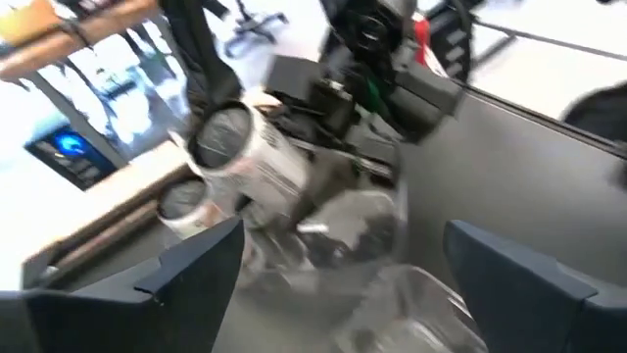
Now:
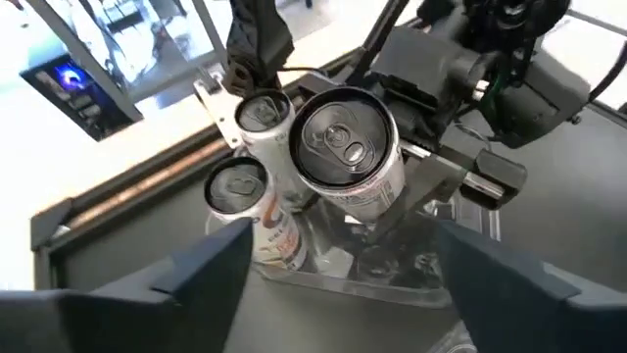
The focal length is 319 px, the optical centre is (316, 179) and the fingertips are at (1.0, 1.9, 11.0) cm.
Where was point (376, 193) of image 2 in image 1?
[257, 173]
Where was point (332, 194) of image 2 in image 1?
[218, 175]
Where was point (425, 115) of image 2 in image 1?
[318, 120]
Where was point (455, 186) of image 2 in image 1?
[354, 173]
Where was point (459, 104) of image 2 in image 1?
[355, 111]
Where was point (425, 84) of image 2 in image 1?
[295, 92]
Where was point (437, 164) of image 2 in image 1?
[330, 154]
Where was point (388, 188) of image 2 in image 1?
[273, 171]
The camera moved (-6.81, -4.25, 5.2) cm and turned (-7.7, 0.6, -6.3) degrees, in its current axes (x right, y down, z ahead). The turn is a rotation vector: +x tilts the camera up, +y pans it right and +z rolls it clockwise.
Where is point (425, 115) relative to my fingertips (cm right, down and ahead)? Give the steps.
Match in image 1: (318, 120)
Lens distortion: small
Without the rotation = (318, 120) rotated by (7.7, -0.6, 6.3) degrees = (324, 75)
Parallax in x = 324 − 425 = -101 px
Pixels from centre = 324 − 316 = 8 px
Depth = (focal length × move right − pixels from centre × move ahead) ÷ parallax = (319 × (-6.81) − 8 × 5.2) ÷ (-101) = (-2172.39 − 41.6) ÷ (-101) = -2213.99 ÷ (-101) = 21.9 cm
Right of the camera = (x − centre x) × depth ÷ focal length = (425 − 316) × 21.9 ÷ 319 = 7.5 cm
Down from the camera = (y − centre y) × depth ÷ focal length = (115 − 179) × 21.9 ÷ 319 = -4.4 cm
From the fingertips = (right, down, depth) − fingertips = (7.5, -4.4, 21.9) − (1.0, 1.9, 11.0) = (6.5, -6.3, 10.9) cm
Is that point where the fingertips would close? no
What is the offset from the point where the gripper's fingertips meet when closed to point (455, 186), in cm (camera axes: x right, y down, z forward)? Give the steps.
Match in image 1: (354, 173)
Lens distortion: small
Without the rotation = (354, 173) rotated by (7.7, -0.6, 6.3) degrees = (354, 134)
Parallax in x = 354 − 455 = -101 px
Pixels from centre = 354 − 316 = 38 px
Depth = (focal length × move right − pixels from centre × move ahead) ÷ parallax = (319 × (-6.81) − 38 × 5.2) ÷ (-101) = (-2172.39 − 197.6) ÷ (-101) = -2369.99 ÷ (-101) = 23.5 cm
Right of the camera = (x − centre x) × depth ÷ focal length = (455 − 316) × 23.5 ÷ 319 = 10.2 cm
Down from the camera = (y − centre y) × depth ÷ focal length = (186 − 179) × 23.5 ÷ 319 = 0.5 cm
From the fingertips = (right, down, depth) − fingertips = (10.2, 0.5, 23.5) − (1.0, 1.9, 11.0) = (9.2, -1.4, 12.5) cm
Is that point where the fingertips would close? no
